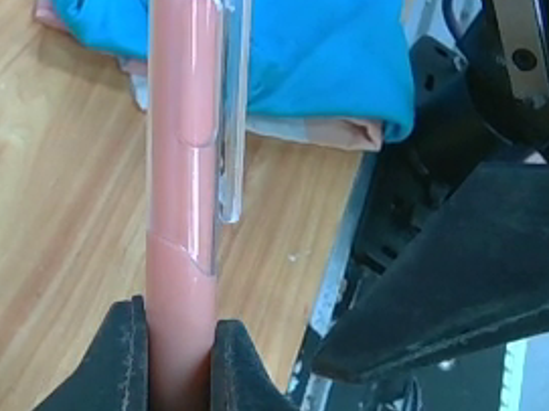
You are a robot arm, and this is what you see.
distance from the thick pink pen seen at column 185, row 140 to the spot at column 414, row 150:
36.9 centimetres
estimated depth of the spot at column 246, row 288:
38.5 centimetres
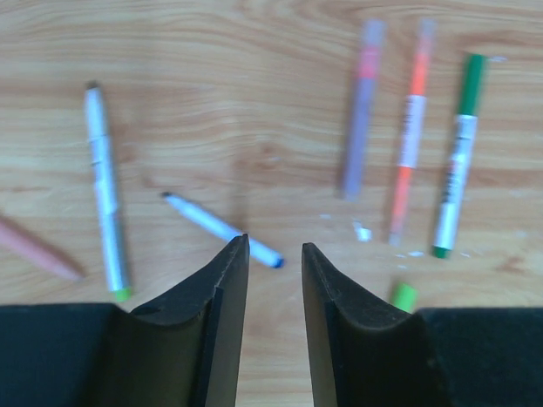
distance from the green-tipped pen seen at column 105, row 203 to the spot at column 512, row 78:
29.2 centimetres
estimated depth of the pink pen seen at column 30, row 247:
20.5 centimetres
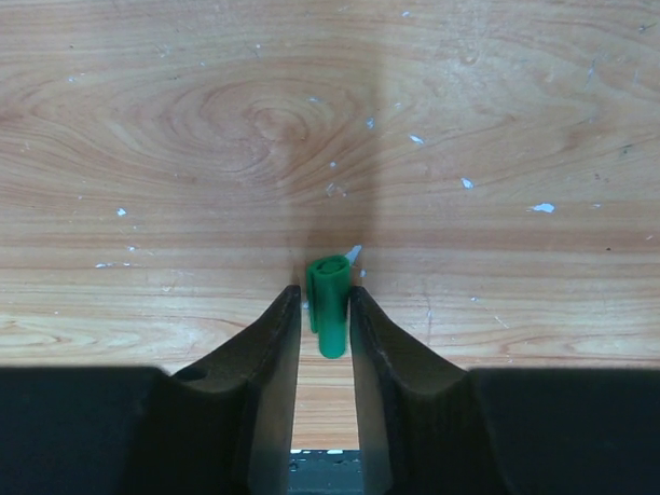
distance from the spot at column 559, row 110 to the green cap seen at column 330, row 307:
9.1 centimetres
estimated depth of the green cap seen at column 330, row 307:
14.5 centimetres
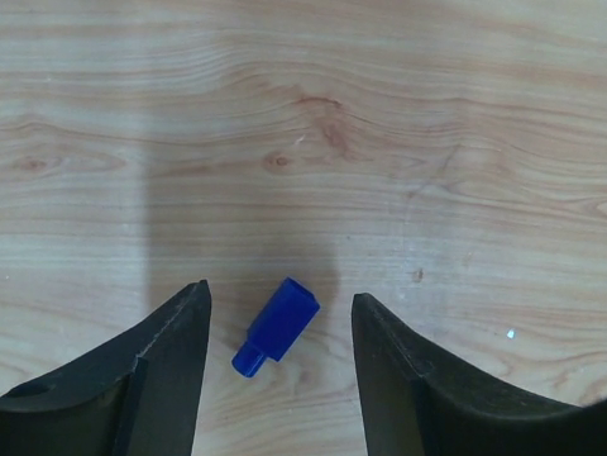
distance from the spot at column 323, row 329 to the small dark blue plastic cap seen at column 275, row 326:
2.2 centimetres
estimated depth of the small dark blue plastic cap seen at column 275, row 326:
15.4 centimetres
